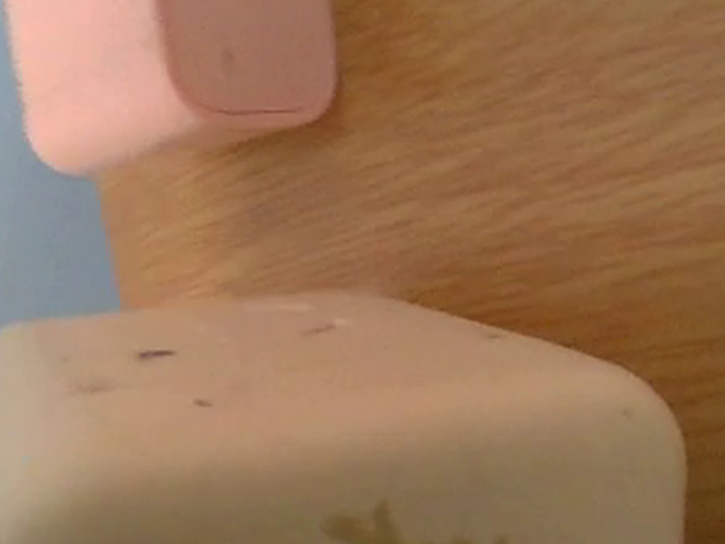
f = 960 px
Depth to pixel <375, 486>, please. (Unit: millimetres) Its depth is about 71 millimetres.
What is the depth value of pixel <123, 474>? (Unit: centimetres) 6.7 centimetres or so.
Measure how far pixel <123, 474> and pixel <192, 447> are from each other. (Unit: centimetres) Just about 0.5 centimetres.
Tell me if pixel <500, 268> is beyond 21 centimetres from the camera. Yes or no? No.
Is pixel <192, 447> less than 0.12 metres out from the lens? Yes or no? Yes.
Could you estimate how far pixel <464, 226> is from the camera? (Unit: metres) Close to 0.117 metres.
